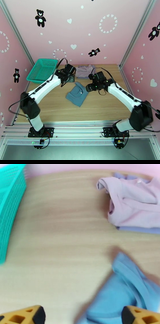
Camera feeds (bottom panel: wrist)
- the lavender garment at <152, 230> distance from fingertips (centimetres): 27.9
